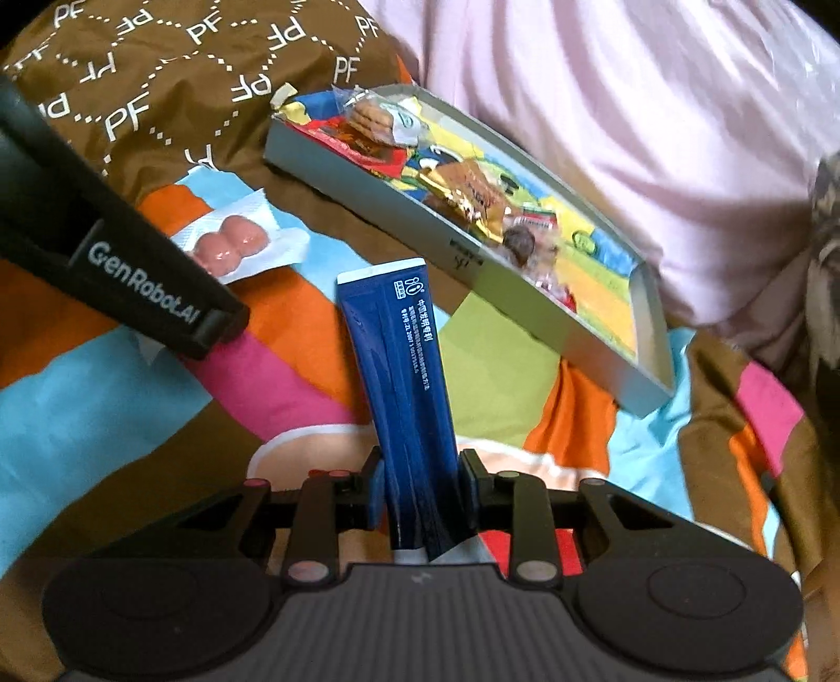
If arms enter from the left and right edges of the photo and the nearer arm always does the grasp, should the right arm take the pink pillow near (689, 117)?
Yes
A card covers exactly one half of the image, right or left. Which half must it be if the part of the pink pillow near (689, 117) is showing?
Left
